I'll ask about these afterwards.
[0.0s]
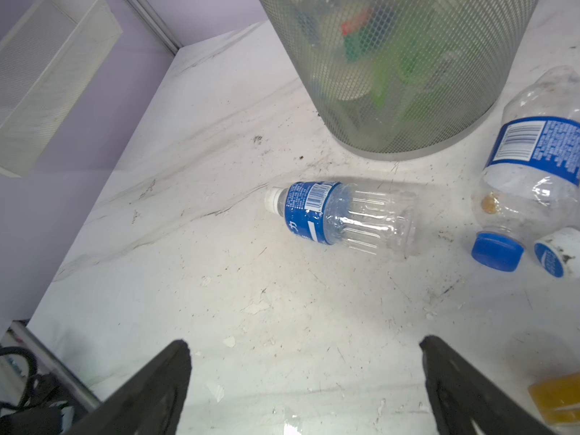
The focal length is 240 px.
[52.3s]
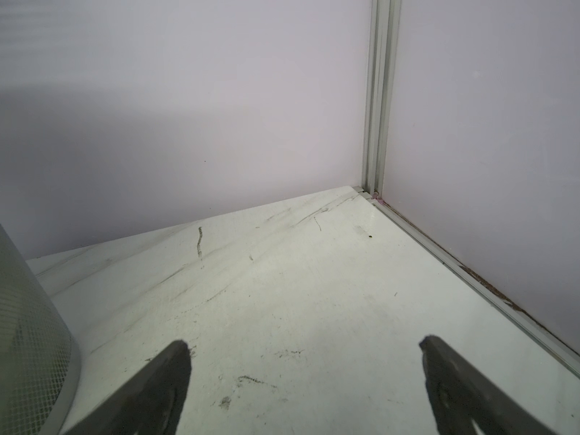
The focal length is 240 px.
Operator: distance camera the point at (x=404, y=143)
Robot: 39.8 cm.
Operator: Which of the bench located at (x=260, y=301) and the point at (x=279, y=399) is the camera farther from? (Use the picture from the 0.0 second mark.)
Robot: The bench located at (x=260, y=301).
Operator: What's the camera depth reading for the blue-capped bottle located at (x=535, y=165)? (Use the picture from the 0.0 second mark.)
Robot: 17.1 cm.
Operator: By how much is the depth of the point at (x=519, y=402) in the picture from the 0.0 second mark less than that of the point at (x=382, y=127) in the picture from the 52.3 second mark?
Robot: 25.8 cm.
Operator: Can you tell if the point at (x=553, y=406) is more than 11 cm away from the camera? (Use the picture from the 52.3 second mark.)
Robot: Yes.
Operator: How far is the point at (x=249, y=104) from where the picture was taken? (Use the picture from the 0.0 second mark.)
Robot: 45.1 cm.
